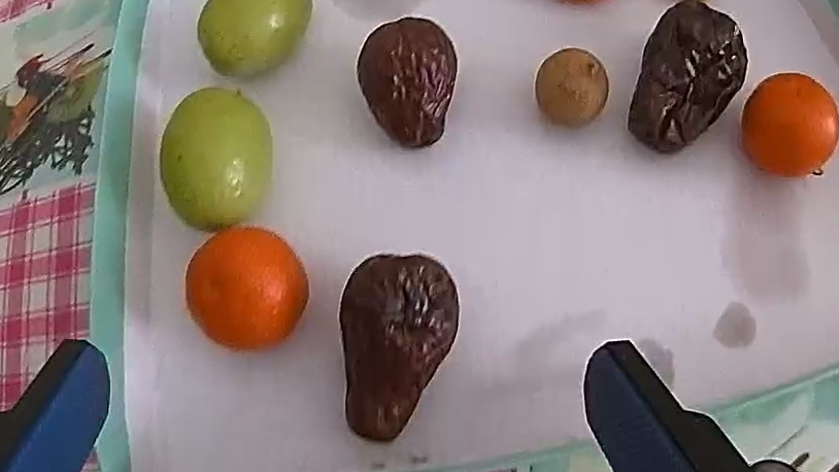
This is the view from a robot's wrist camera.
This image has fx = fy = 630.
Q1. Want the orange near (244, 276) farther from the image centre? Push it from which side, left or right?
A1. Right

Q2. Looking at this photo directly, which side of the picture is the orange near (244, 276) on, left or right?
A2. Left

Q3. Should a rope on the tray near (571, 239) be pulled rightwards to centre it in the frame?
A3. No

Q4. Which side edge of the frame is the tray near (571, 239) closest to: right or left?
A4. Right

